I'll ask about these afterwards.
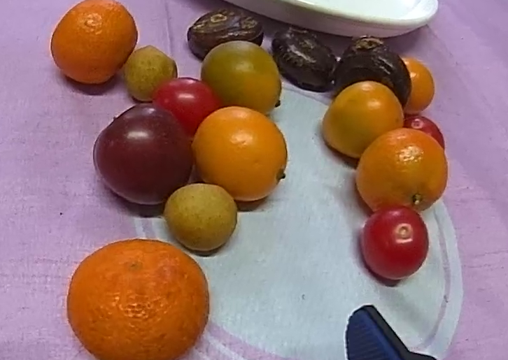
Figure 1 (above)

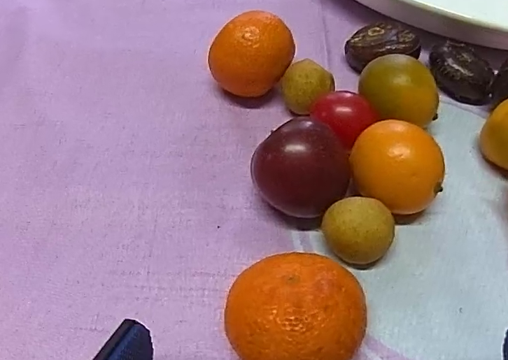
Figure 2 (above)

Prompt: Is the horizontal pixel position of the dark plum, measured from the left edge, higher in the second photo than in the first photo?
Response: yes

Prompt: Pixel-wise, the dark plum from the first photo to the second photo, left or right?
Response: right

